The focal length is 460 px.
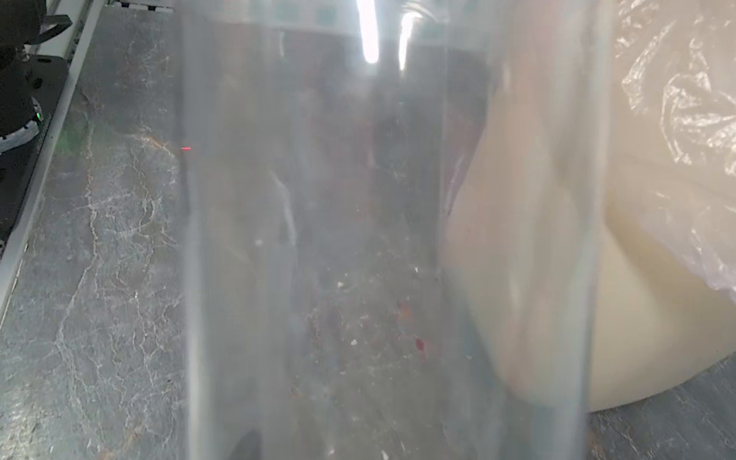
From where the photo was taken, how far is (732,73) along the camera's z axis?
14.3 centimetres

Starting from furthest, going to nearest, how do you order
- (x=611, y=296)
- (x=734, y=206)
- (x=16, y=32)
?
1. (x=16, y=32)
2. (x=611, y=296)
3. (x=734, y=206)

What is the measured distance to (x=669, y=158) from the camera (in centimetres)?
15.3

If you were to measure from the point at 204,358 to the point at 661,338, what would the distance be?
0.855 feet

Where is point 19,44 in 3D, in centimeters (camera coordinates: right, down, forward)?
(-22.8, -11.4, 30.7)

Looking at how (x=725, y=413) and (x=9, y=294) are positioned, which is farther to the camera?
(x=725, y=413)

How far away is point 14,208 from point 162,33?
0.889ft

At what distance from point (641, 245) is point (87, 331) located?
318 mm

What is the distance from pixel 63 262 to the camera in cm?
32.6

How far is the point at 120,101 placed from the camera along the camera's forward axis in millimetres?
439

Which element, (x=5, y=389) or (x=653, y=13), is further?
(x=5, y=389)

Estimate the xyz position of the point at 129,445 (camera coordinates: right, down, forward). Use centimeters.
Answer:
(-13.1, 11.0, 26.6)

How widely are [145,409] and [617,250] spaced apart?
270mm

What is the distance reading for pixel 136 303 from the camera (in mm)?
319

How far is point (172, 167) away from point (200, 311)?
0.477 feet

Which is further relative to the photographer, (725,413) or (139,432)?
(725,413)

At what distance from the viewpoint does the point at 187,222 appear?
0.358 meters

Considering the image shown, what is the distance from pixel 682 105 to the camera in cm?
15.0

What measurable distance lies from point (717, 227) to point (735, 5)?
71mm

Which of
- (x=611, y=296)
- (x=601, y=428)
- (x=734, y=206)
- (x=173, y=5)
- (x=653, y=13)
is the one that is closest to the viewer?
(x=734, y=206)

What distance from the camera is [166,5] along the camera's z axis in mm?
624

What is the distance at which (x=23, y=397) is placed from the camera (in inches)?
10.67

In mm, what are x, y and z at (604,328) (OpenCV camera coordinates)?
(127, 49, 242)
